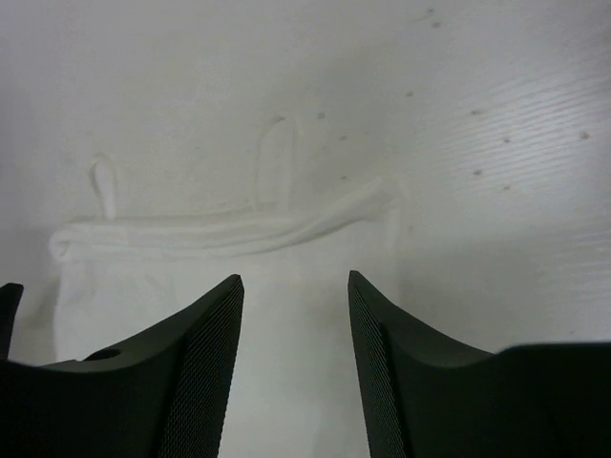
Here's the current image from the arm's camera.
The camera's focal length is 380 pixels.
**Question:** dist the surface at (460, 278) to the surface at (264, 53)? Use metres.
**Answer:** 0.17

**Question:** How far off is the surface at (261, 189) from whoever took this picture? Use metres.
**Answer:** 0.24

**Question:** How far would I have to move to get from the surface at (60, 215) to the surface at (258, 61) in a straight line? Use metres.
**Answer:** 0.25

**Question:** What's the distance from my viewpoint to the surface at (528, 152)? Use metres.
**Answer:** 0.17

